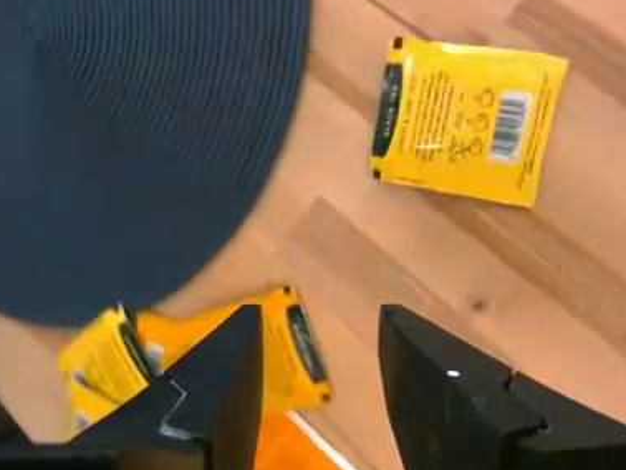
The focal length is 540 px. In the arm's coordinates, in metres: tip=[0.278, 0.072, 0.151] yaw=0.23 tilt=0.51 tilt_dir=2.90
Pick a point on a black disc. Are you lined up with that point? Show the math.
Black disc: pixel (75, 73)
Going straight down, the gripper lands at: (456, 241)
Error right in the image ≈ -0.226 m
Error up in the image ≈ 0.091 m
Image right, in the arm's axes = (cos(yaw), sin(yaw)) = (cos(0.23), sin(0.23)) = (0.974, 0.228)
Image up, in the arm's axes = (-sin(yaw), cos(yaw)) = (-0.228, 0.974)
Move = error right × image right + error up × image up = -0.226 × (0.974, 0.228) + 0.091 × (-0.228, 0.974) = (-0.241, 0.037) m
Goal = tip + move = (0.278, 0.072) + (-0.241, 0.037) = (0.037, 0.109) m
Length of the move = √((-0.241)² + 0.037²) = 0.244 m
Lined up (within 0.02 m)? 0.244 ≥ 0.02, so no
